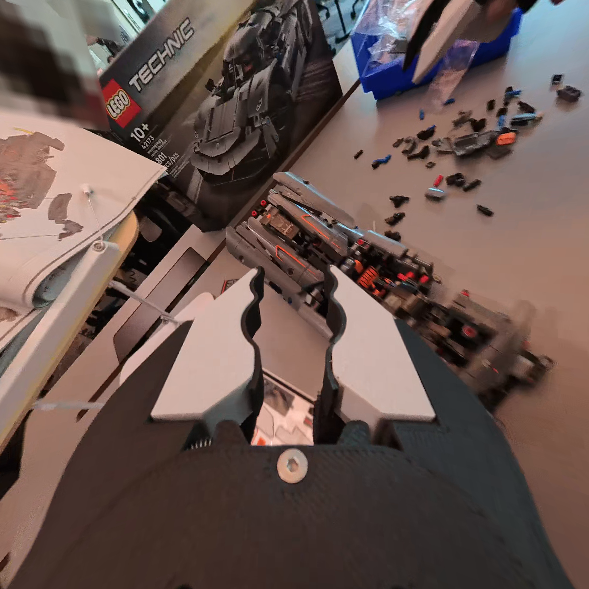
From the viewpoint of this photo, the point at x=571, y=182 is 232mm away.
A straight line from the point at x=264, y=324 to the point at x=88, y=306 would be 196mm long.
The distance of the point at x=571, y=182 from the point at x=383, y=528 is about 343mm.
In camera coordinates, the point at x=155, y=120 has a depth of 364mm.
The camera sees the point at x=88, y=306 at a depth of 266mm.
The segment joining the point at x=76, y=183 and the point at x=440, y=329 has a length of 425mm.
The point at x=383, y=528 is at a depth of 41mm.
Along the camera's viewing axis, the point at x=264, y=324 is 338mm out.
